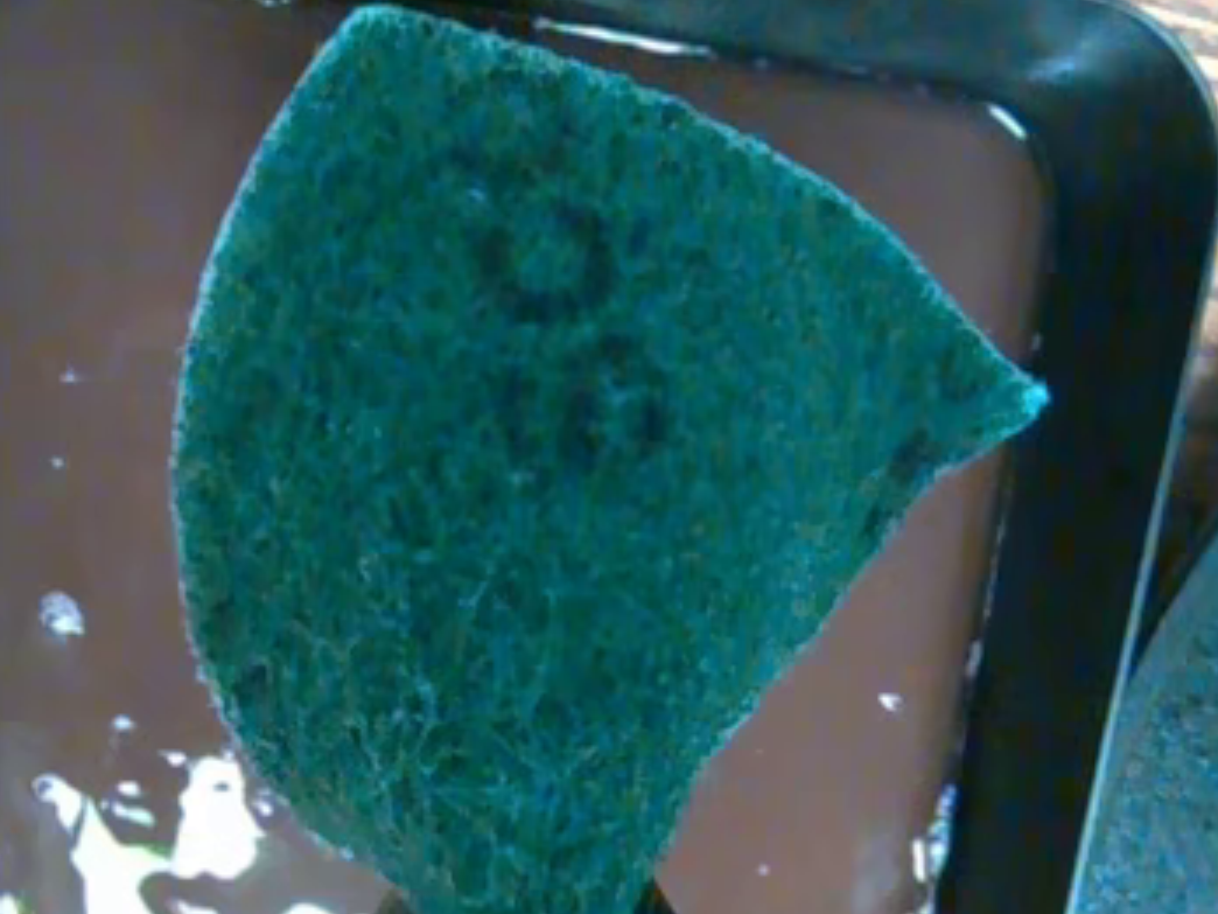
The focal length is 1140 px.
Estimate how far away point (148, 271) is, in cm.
17.4
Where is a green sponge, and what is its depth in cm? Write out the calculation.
Position in the image: (589, 383)
Endpoints: (310, 824), (736, 137)
Apparent size = sqrt((736 - 310)^2 + (824 - 137)^2) = 808 px
True size ≈ 5.9 cm
Depth = focal length * true size / apparent size = 1140 * 5.9 / 808 = 8.3 cm
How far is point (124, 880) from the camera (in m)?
0.188
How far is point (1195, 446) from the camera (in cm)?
20.3
